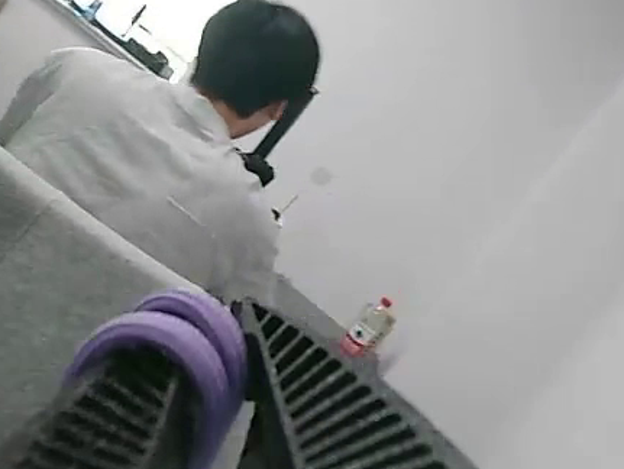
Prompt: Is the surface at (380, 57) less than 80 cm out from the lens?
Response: No

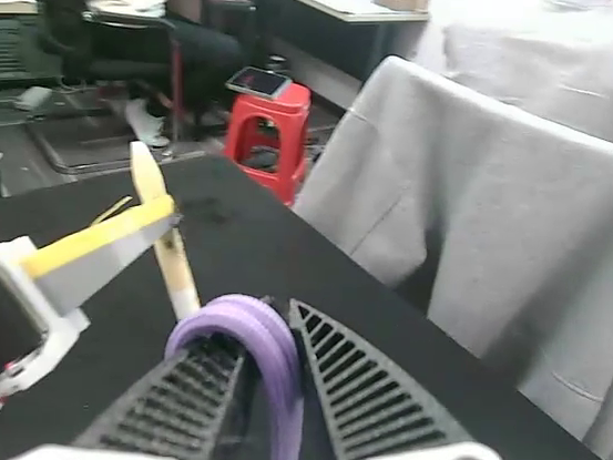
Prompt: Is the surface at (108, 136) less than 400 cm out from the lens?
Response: Yes

